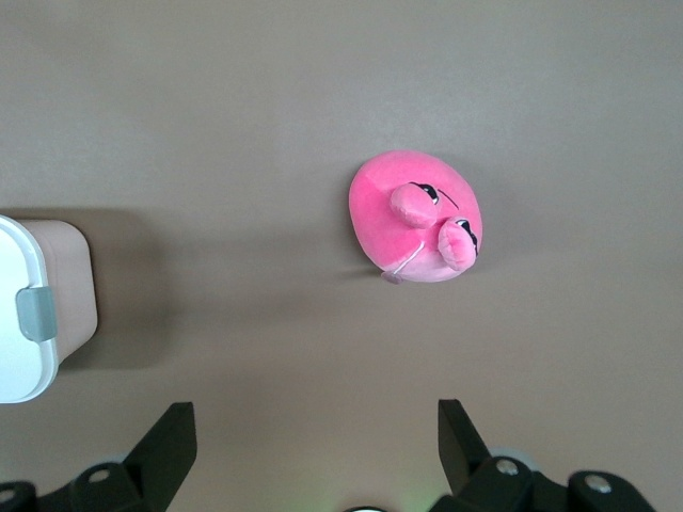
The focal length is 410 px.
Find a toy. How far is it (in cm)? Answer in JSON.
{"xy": [416, 218], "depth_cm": 41.2}
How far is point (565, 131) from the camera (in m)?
0.572
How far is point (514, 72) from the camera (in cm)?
56.0
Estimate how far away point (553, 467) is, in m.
0.670
